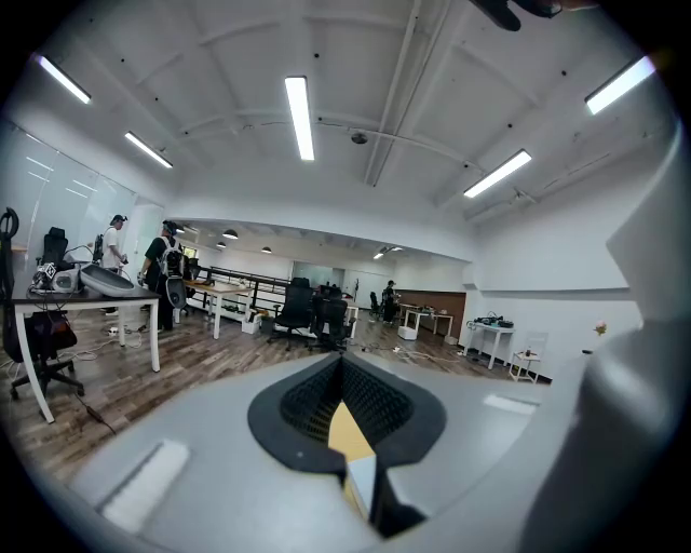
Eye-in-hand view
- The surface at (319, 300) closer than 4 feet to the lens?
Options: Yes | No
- No
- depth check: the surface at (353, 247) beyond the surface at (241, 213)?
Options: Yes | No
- Yes
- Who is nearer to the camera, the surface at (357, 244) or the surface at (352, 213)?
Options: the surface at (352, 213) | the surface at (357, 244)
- the surface at (352, 213)
